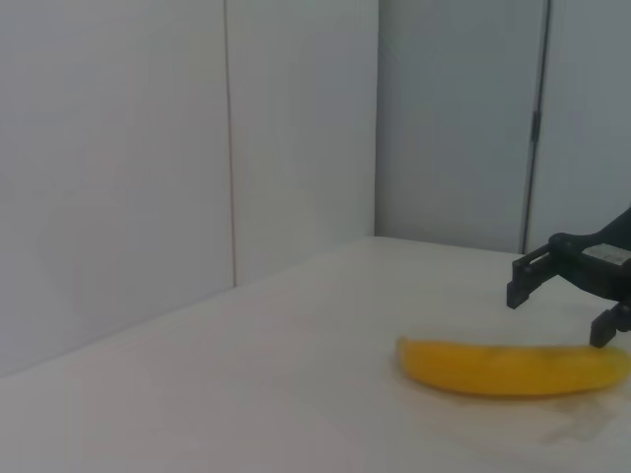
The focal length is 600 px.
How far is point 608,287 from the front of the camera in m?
0.44

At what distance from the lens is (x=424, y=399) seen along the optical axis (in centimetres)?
44.3

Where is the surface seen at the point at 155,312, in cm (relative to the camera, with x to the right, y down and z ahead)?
(-15.6, 7.5, 61.1)

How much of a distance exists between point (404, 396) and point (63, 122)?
343 millimetres

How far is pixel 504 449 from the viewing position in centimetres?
37.8

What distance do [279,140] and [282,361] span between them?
317 mm

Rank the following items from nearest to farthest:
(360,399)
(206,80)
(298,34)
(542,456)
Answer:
(542,456) → (360,399) → (206,80) → (298,34)

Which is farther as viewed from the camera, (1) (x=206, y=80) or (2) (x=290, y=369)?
(1) (x=206, y=80)

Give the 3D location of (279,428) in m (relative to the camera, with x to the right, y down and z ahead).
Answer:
(-0.020, 0.127, 0.406)

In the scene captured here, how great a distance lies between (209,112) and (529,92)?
0.47 m

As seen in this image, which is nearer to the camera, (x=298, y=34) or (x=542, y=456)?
(x=542, y=456)

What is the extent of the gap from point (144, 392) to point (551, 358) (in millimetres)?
304

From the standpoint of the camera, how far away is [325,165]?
832mm

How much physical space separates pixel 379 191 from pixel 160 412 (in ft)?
2.08

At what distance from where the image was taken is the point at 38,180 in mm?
477

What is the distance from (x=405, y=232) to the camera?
980 mm

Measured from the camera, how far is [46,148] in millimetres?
477

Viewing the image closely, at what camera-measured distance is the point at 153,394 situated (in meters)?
0.45

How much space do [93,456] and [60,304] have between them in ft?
0.58

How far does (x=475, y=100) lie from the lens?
877 millimetres

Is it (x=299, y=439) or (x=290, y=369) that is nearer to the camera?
(x=299, y=439)

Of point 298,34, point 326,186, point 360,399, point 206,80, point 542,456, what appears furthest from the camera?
point 326,186

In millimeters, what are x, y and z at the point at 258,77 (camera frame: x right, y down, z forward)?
(-57, -183, 680)
